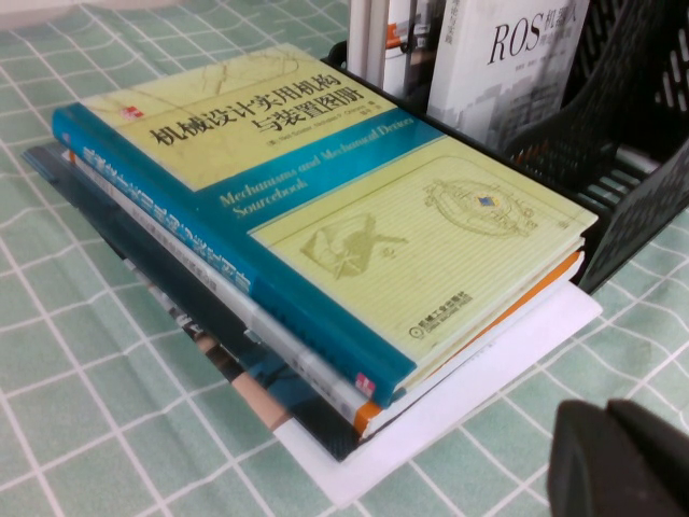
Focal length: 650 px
Between the point at [422, 349] and the table at [87, 357], the one lying at greater depth is the table at [87, 357].
The book at [324, 206] sits 347mm from the camera.
Looking through the camera, the dark volume at [184, 292] is about 335mm away.
The scene depth at the white sheet at [444, 407] is 309mm.
The distance between the lens and the point at [277, 487] is 317mm.
Along the camera's viewing axis, the point at [215, 191] is 347mm out.
Along the camera's viewing axis, the point at [64, 325] is 371mm out.
In camera coordinates, the point at [155, 373] has a depth of 355mm.
